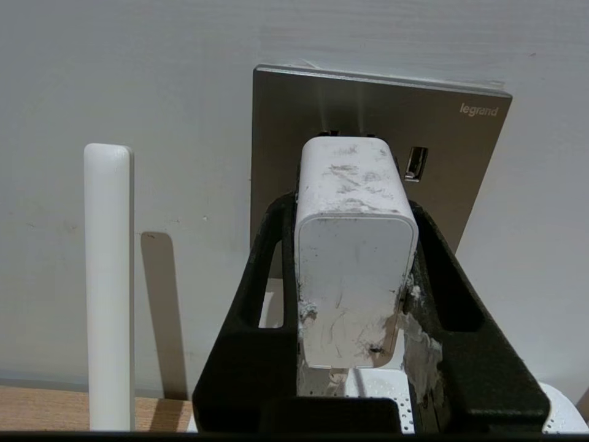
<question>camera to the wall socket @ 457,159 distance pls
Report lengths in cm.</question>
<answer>Approx. 14.6 centimetres.</answer>
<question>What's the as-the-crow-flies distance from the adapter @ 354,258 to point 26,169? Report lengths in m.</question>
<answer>Approx. 0.144 metres.</answer>
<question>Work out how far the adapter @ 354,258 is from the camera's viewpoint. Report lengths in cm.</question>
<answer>Approx. 10.1 centimetres.</answer>
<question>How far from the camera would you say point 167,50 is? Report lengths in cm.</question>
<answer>Approx. 14.0 centimetres.</answer>
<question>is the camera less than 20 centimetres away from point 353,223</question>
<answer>Yes.</answer>
